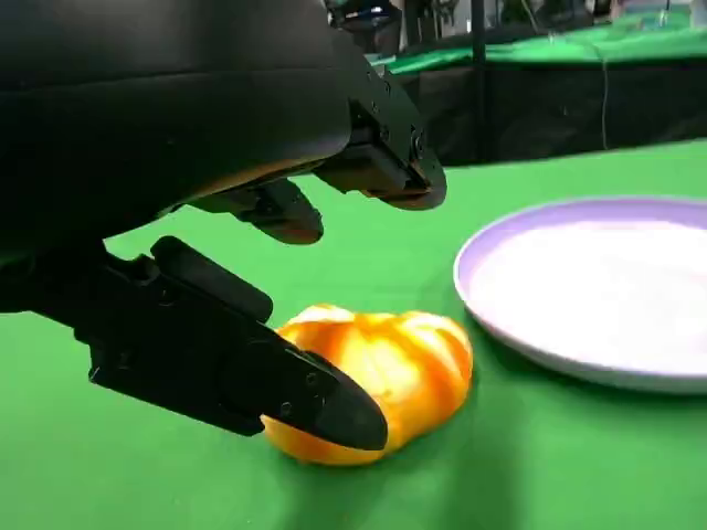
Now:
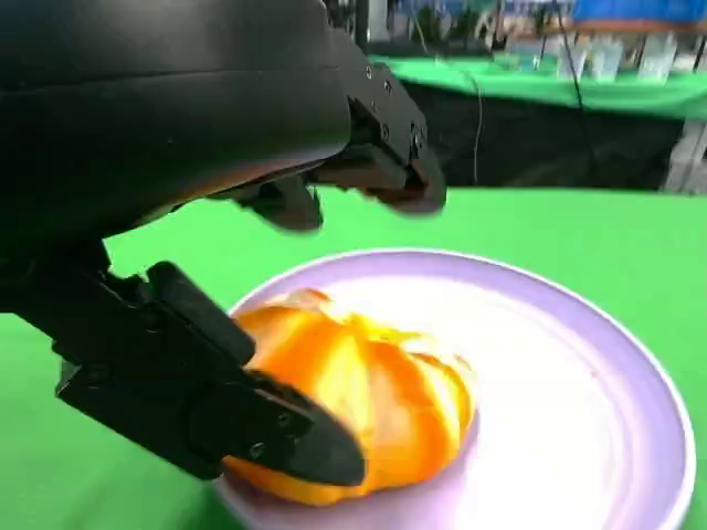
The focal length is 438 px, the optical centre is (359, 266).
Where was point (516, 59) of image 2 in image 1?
[638, 18]
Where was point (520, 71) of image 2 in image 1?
[646, 30]
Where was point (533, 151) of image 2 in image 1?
[668, 110]
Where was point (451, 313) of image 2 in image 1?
[631, 240]
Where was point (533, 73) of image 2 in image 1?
[661, 29]
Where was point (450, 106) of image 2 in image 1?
[572, 79]
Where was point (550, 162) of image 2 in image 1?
[690, 118]
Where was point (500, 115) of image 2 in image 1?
[628, 79]
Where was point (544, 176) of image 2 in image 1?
[683, 134]
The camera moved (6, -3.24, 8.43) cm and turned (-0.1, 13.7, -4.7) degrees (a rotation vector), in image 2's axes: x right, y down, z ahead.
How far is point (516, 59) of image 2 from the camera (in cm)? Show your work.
In image 1: (638, 18)
Lens distortion: small
With the camera's turn undone = (638, 18) rotated by (0.1, -13.7, 4.7) degrees = (525, 62)
Shift in x = 525 − 516 = 9 px, too small to triangulate
Depth ≈ 112.2 cm
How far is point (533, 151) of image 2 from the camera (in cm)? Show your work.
In image 1: (668, 110)
Lens distortion: small
With the camera's turn undone = (668, 110) rotated by (0.1, -13.7, 4.7) degrees = (541, 147)
Shift in x = 541 − 533 = 8 px, too small to triangulate
Depth ≈ 86.1 cm
